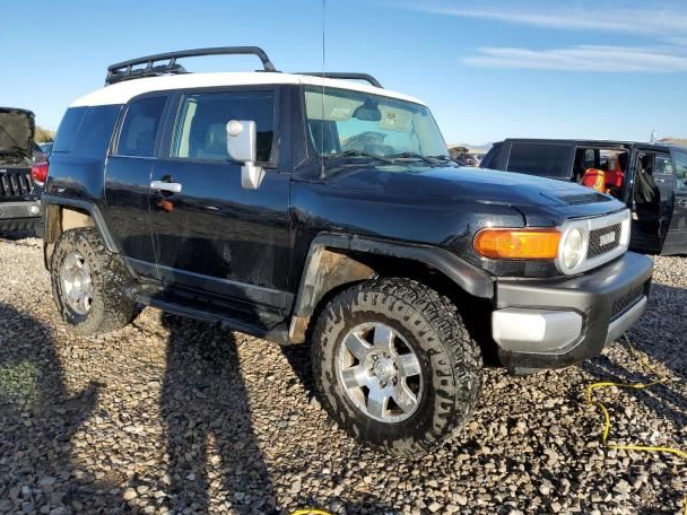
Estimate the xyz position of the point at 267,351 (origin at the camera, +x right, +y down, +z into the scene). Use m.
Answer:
(-0.62, 0.77, 4.34)

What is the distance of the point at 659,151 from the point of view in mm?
8286

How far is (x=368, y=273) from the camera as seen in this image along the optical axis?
3.24 meters

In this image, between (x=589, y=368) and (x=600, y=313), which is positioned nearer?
(x=600, y=313)

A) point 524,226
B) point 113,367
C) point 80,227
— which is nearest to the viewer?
point 524,226

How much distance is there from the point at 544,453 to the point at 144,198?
3.21 meters

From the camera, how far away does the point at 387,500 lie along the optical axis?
2559 mm

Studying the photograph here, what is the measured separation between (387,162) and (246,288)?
4.05ft

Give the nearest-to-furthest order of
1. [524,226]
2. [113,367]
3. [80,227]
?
[524,226] < [113,367] < [80,227]

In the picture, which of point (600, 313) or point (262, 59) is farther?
point (262, 59)

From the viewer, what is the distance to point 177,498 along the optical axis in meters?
2.54

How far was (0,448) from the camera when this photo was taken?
9.56ft

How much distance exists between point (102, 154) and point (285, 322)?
235cm

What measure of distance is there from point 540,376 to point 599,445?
0.93 meters

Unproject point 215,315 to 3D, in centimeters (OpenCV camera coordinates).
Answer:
(-86, 39, 358)

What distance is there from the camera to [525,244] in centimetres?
259

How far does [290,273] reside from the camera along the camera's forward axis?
324cm

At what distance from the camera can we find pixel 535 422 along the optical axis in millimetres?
3279

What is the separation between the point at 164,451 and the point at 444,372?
5.25 ft

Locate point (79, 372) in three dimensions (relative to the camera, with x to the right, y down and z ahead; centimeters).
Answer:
(-193, 84, 390)

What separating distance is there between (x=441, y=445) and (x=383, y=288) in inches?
34.4

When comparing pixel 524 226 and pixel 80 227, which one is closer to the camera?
pixel 524 226

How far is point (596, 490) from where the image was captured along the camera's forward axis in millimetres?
2642
